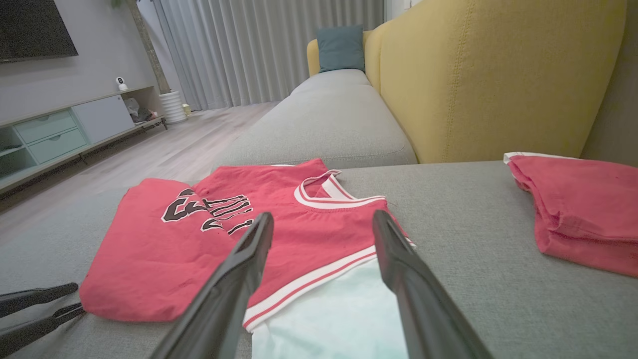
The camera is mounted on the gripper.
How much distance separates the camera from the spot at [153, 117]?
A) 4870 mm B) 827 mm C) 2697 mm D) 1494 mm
C
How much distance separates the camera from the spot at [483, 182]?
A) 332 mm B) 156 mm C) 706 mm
A
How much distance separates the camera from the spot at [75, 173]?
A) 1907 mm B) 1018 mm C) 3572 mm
A
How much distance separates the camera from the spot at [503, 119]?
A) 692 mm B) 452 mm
B
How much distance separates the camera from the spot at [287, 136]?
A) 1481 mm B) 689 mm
B
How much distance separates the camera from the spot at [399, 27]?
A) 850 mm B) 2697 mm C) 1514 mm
A
